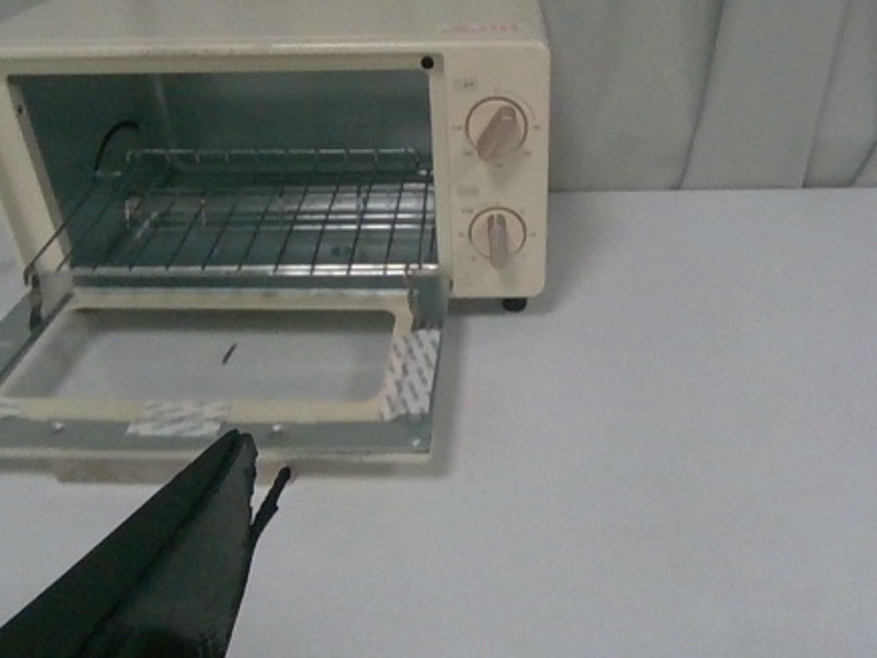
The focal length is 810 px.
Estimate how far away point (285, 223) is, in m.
0.614
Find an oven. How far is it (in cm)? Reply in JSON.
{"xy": [251, 176], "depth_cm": 66.2}
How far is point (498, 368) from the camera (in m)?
0.526
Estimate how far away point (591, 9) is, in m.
0.622
